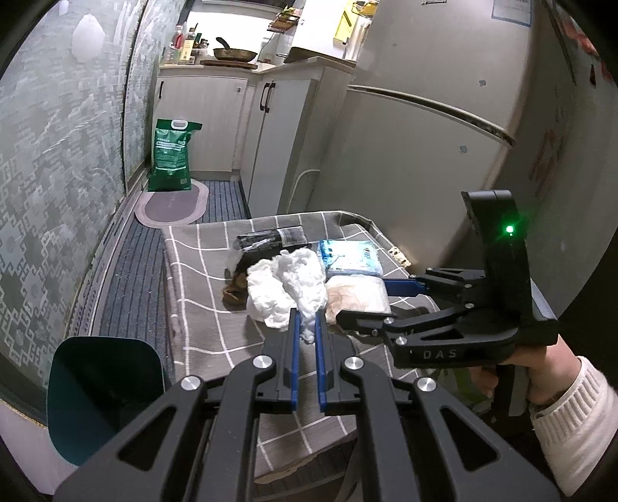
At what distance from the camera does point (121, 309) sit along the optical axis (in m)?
0.571

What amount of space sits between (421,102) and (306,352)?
364 mm

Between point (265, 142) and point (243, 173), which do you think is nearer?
point (265, 142)

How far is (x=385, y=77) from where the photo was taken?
328mm

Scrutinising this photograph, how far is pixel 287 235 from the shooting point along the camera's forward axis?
8.70 inches

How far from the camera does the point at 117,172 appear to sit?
2.228 feet

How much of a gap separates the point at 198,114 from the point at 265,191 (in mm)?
792

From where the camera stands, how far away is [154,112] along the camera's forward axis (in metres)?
0.945

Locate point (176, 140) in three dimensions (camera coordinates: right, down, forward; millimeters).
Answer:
(-725, -643, 1065)

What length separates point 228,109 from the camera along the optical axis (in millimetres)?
1117

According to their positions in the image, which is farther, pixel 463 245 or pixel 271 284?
pixel 463 245

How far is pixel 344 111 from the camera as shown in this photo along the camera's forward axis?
18.15 inches

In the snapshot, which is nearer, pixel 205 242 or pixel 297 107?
pixel 205 242

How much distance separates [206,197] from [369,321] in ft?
4.140

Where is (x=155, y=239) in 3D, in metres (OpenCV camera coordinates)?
(-0.637, -0.069, 0.852)

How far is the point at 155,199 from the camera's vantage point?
3.490ft

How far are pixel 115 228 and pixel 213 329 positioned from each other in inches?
34.63

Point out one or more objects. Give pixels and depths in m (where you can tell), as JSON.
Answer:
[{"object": "fridge", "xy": [425, 134], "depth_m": 0.273}, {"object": "green sack", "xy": [171, 158], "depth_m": 1.076}, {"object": "grey checked table", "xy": [201, 278], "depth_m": 0.200}, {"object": "crumpled white tissue", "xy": [297, 278], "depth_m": 0.142}, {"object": "teal bin", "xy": [104, 394]}]
